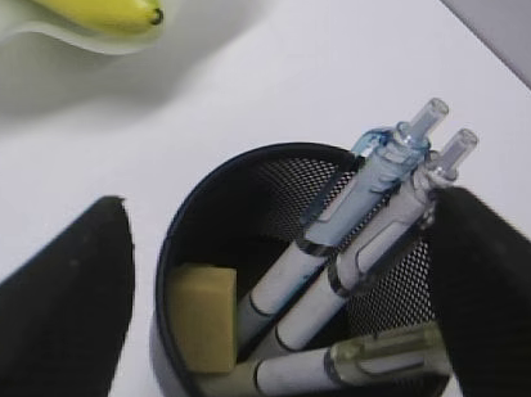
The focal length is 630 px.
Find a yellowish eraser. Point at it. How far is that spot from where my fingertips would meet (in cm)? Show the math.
Where the fingertips would meet: at (286, 239), depth: about 12.1 cm
Yellowish eraser: at (202, 315), depth: about 18.8 cm
Forward = object depth - fingertip depth = 18.8 - 12.1 = 6.7 cm
Right of the fingertips: about -2.5 cm
Down from the fingertips: about 3.6 cm
Distance = sqrt(forward^2 + right^2 + down^2) = sqrt(6.7^2 + (-2.5)^2 + 3.6^2) = 8.0 cm
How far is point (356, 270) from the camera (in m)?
0.161
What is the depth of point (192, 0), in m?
0.299
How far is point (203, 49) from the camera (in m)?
0.287
